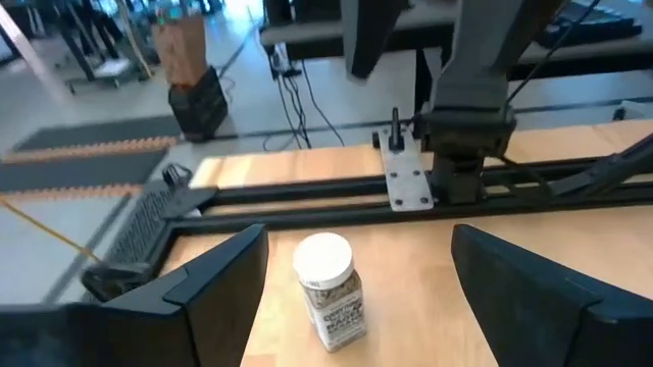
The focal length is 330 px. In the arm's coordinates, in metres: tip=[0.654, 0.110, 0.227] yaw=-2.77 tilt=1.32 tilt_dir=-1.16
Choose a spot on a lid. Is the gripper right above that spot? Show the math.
Lid: pixel (322, 259)
Where the gripper would land: below the picture
Error right in the picture ≈ -0.031 m
Error up in the picture ≈ 0.091 m
Picture right, in the arm's axes = (cos(yaw), sin(yaw)) = (cos(-2.77), sin(-2.77)) = (-0.932, -0.363)
Picture up, in the arm's axes = (-sin(yaw), cos(yaw)) = (0.363, -0.932)
Move = error right * picture right + error up * picture up = -0.031 * (-0.932, -0.363) + 0.091 * (0.363, -0.932) = (0.062, -0.074) m
Target = tip + move = (0.654, 0.110) + (0.062, -0.074) = (0.716, 0.036) m
Length of the move = sqrt(0.062^2 + (-0.074)^2) = 0.097 m
Lined up (within 0.02 m)? 0.097 >= 0.02, so no
